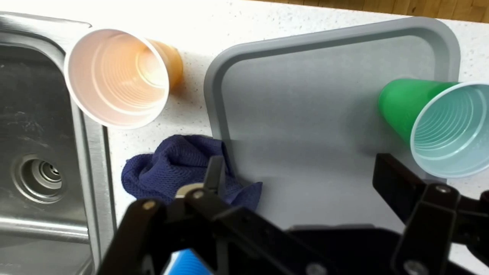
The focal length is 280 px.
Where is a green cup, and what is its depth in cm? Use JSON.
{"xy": [449, 123], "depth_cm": 31.1}
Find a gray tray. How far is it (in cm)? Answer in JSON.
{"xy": [292, 87], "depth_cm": 35.8}
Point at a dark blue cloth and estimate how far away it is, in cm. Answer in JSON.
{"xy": [158, 172], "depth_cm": 32.2}
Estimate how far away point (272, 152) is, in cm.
39.1
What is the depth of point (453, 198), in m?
0.107
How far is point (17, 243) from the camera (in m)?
0.581
